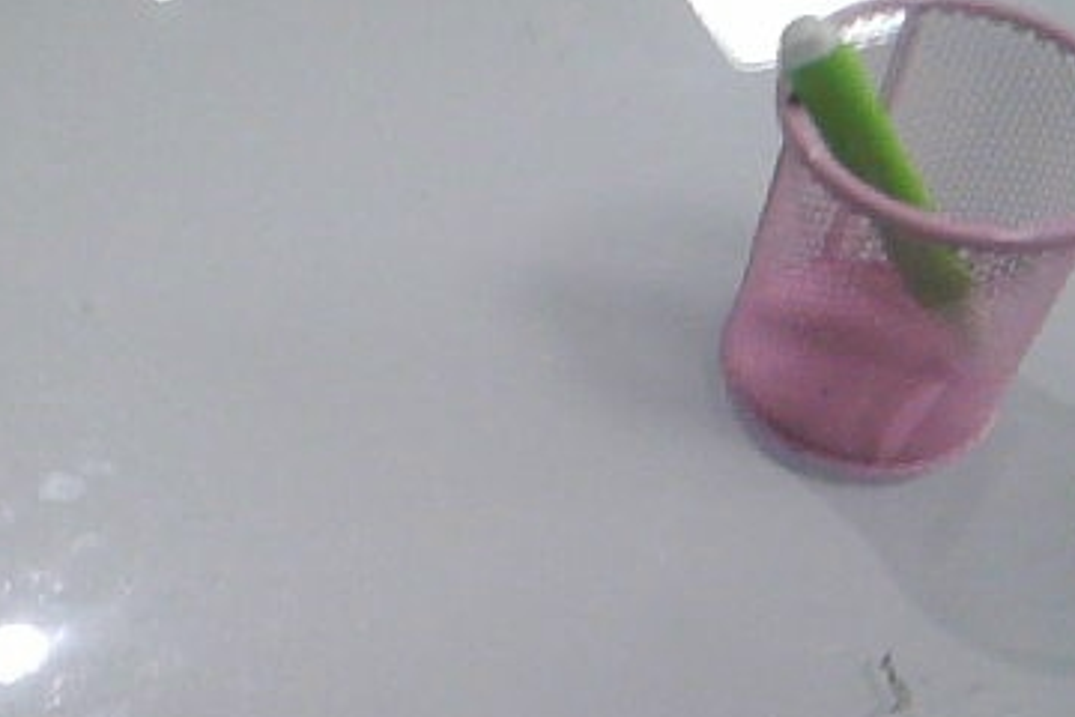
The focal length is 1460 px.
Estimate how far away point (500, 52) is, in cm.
49.8
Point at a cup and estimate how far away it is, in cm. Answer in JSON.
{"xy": [882, 371], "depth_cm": 37.4}
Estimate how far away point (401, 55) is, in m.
0.496
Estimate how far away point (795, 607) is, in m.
0.380
